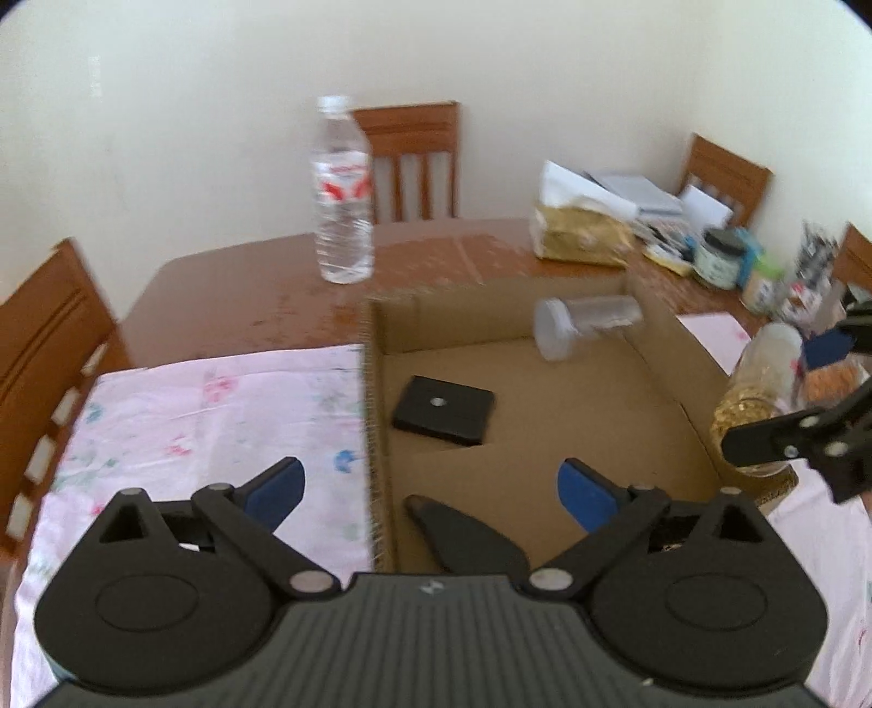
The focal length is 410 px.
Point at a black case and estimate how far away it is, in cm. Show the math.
Pixel: (437, 409)
Edges: (401, 399), (487, 420)
Span in the image = sqrt((487 - 401)^2 + (420 - 399)^2) = 89 px
Real span ≈ 6.5 cm
Distance = focal length * real span / span in the image = 410 * 6.5 / 89 = 29.9 cm
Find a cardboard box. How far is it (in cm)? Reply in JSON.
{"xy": [631, 407], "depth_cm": 30.4}
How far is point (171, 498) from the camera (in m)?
0.252
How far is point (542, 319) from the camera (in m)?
0.342
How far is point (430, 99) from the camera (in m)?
1.005
